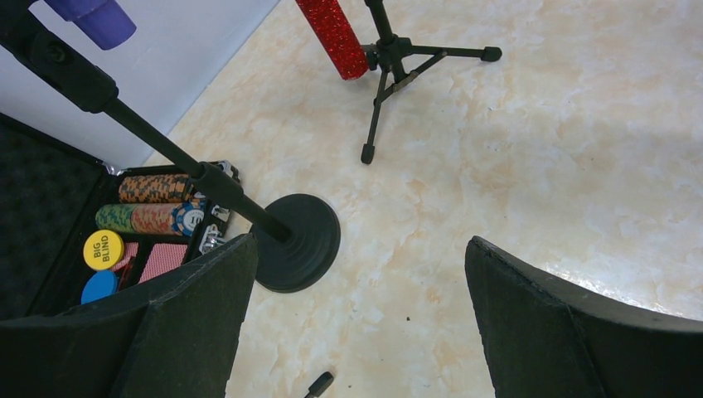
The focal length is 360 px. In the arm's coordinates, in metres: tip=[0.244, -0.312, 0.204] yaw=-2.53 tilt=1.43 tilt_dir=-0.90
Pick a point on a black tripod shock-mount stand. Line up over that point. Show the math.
Black tripod shock-mount stand: pixel (296, 231)
Where the gripper would land: (439, 332)
Gap right in the image ≈ -0.133 m
Gap up in the image ≈ 0.105 m
Image right, in the arm's axes = (cos(yaw), sin(yaw)) = (cos(-2.53), sin(-2.53)) = (-0.819, -0.574)
Image up, in the arm's axes = (-sin(yaw), cos(yaw)) = (0.574, -0.819)
Move = gap right × image right + gap up × image up = -0.133 × (-0.819, -0.574) + 0.105 × (0.574, -0.819) = (0.169, -0.010) m
Target = tip + move = (0.244, -0.312) + (0.169, -0.010) = (0.413, -0.322) m
Length of the move = √(0.169² + (-0.010)²) = 0.169 m
Lined up to begin with (within 0.02 m)? 0.169 ≥ 0.02, so no
